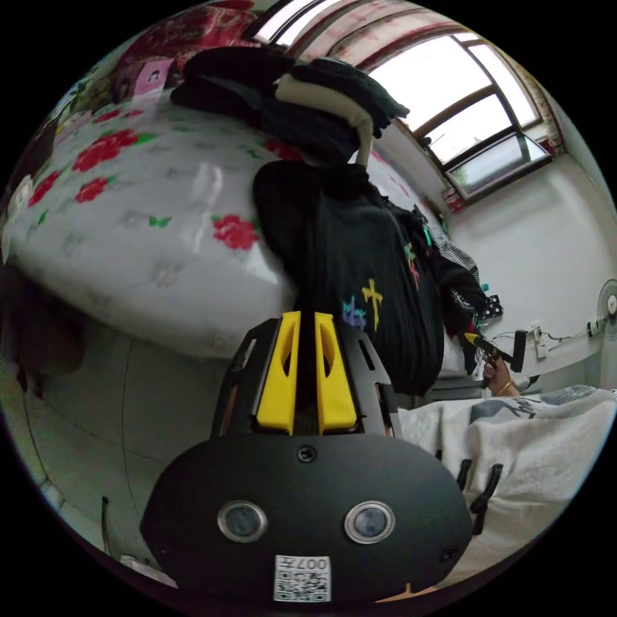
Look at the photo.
How far does the surface at [426, 169] lie from the point of view of this shot? roughly 58.0 inches
How far does the surface at [412, 175] lie from the point of view of this shot? roughly 63.3 inches
How far does the surface at [430, 261] lie from the point of view of this shot? roughly 31.1 inches
How far does the surface at [326, 227] lie from the point of view of this shot? roughly 14.2 inches
